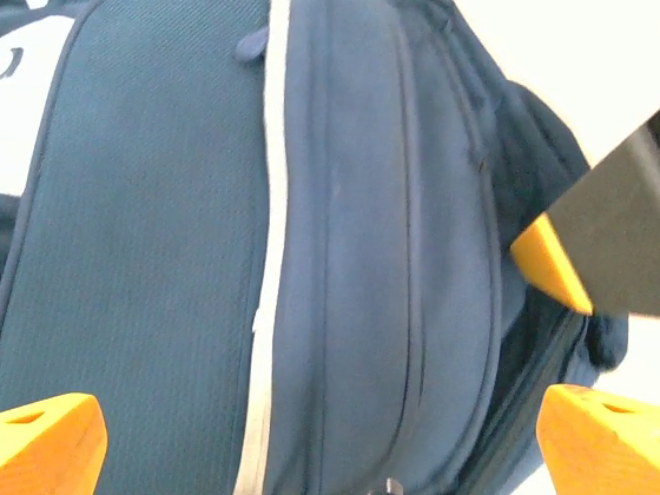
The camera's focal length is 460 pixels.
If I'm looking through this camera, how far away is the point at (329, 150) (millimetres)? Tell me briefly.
About 185 millimeters.

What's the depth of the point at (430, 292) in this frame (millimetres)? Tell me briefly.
Approximately 169 millimeters.

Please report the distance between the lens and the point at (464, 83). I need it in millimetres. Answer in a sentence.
That's 208 millimeters.

